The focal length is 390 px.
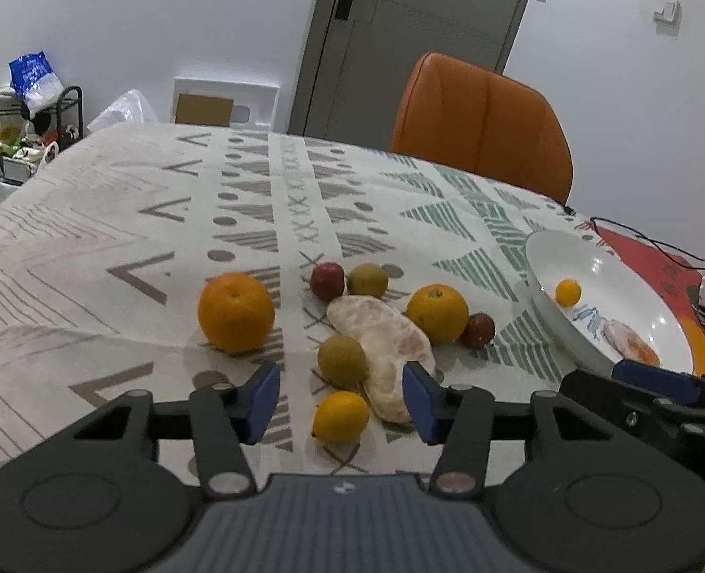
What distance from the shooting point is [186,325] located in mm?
206

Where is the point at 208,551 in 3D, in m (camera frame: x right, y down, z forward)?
(-0.020, 0.037, 0.042)

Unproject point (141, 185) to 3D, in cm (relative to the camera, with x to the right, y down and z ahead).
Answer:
(-19.1, -9.1, 30.4)

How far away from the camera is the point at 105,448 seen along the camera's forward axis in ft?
0.198

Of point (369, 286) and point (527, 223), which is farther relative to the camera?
point (527, 223)

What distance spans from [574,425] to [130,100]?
1.668 m

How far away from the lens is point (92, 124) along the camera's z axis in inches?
47.22

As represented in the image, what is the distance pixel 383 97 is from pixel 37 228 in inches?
62.59

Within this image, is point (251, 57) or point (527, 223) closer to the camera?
point (527, 223)

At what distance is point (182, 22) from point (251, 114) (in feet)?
1.733

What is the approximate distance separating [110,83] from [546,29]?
188.6 centimetres

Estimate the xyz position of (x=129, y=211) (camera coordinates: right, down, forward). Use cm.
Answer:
(-17.9, -5.9, 27.0)

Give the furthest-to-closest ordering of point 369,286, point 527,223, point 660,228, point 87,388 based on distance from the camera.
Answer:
point 660,228 → point 527,223 → point 369,286 → point 87,388

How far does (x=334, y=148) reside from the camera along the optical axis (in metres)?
0.473

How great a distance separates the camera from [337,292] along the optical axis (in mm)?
244

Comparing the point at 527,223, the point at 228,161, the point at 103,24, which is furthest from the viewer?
the point at 103,24

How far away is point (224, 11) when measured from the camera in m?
1.214

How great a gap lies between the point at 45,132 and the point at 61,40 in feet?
1.451

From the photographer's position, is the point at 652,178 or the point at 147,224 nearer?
the point at 147,224

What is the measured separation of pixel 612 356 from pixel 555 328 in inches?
3.28

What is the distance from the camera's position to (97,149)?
1.119 feet

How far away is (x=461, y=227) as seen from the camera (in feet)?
1.252

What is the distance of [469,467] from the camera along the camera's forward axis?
0.214ft
